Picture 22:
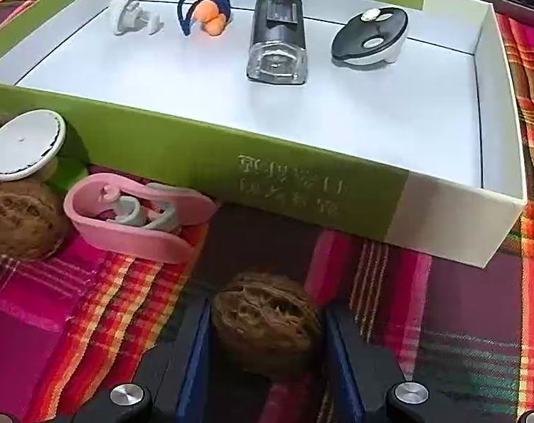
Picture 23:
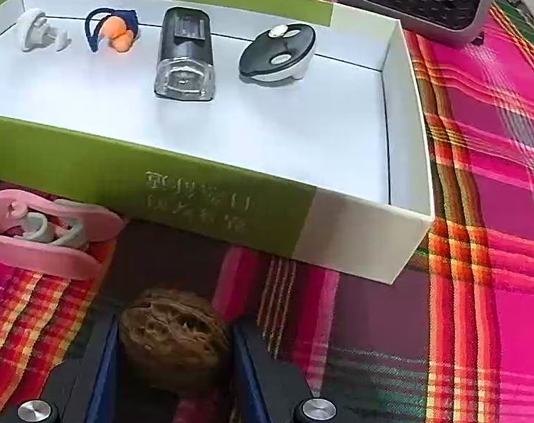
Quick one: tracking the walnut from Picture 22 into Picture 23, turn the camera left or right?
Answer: left
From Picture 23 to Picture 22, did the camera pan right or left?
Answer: left
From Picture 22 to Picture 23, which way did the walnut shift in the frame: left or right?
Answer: left
